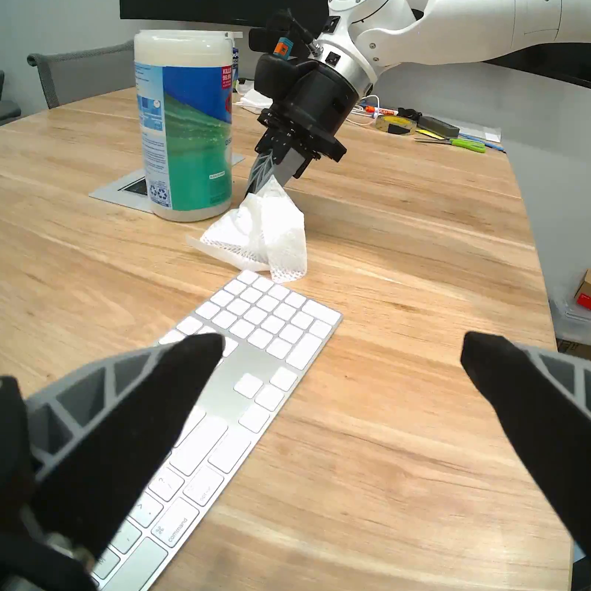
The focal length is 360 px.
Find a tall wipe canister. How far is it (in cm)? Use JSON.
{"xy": [183, 67], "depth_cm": 34.4}
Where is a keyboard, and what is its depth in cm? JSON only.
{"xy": [275, 330], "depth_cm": 30.5}
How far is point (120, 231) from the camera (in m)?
0.406
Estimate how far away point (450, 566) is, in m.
0.175
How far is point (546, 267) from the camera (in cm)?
140.9
